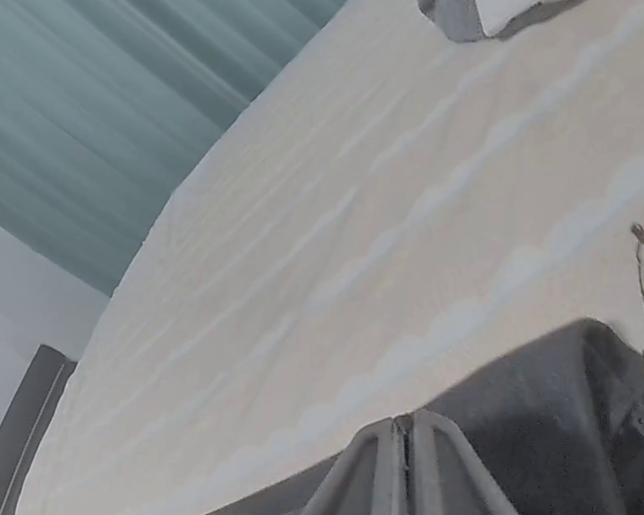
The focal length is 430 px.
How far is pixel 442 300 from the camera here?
17.2 cm

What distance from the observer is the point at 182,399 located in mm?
350

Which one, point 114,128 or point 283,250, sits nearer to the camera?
point 283,250

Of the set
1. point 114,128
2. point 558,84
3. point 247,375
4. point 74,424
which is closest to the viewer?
point 558,84

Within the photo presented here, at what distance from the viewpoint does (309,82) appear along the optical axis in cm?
71.5

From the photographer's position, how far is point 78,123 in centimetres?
178.6

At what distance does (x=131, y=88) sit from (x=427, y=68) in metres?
1.683

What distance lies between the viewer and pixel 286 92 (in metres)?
0.870

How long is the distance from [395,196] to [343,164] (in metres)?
0.111

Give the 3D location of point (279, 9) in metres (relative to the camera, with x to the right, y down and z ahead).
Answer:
(-0.172, -0.861, 1.387)

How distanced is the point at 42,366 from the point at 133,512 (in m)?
2.351

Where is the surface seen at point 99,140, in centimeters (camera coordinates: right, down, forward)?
(-101.6, -49.5, 184.1)

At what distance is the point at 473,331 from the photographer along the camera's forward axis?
0.491ft

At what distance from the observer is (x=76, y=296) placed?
245.4cm

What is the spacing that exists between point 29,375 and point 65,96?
1.430 m

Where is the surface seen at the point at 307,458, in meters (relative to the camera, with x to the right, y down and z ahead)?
(-0.008, 0.089, 0.189)

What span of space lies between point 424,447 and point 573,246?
0.093m

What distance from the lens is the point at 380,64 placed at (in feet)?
1.408

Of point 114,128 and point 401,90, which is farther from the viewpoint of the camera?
point 114,128

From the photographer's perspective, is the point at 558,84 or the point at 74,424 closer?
the point at 558,84

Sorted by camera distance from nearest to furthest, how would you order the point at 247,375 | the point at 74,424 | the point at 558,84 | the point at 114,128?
the point at 558,84, the point at 247,375, the point at 74,424, the point at 114,128

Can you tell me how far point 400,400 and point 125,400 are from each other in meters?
0.452

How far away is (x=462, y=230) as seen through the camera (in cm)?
18.4
